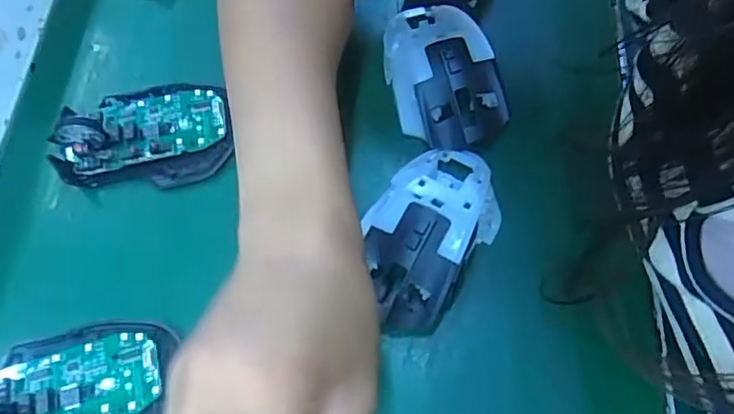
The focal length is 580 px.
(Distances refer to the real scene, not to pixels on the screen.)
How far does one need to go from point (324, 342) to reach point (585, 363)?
0.624 ft

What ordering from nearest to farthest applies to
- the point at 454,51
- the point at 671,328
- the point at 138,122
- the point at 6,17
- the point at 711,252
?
1. the point at 711,252
2. the point at 671,328
3. the point at 454,51
4. the point at 138,122
5. the point at 6,17

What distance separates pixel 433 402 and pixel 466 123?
0.162 m

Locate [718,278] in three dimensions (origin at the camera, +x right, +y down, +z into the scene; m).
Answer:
(0.146, 0.030, 0.231)

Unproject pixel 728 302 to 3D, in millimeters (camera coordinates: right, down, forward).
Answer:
(149, 39, 228)

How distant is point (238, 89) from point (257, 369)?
0.460 feet

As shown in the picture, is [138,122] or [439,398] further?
[138,122]

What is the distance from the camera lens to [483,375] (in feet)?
1.048

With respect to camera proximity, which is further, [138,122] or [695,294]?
[138,122]

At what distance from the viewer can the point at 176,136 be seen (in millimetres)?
379

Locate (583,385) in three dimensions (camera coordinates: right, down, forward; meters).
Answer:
(0.121, 0.100, 0.315)

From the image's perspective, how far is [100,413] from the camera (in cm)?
31.3

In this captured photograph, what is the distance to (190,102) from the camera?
1.274 feet

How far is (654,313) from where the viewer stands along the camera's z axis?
31.4 centimetres

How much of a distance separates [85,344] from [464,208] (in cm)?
21.8

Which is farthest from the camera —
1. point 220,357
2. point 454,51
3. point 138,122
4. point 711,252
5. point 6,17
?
point 6,17

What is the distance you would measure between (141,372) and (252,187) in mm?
138

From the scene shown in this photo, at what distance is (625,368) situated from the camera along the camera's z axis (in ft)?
1.022

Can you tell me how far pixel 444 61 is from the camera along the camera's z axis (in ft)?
1.137

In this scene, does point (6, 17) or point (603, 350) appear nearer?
point (603, 350)

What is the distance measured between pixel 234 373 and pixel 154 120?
0.252m

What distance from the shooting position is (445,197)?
1.046ft

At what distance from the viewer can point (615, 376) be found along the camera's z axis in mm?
312
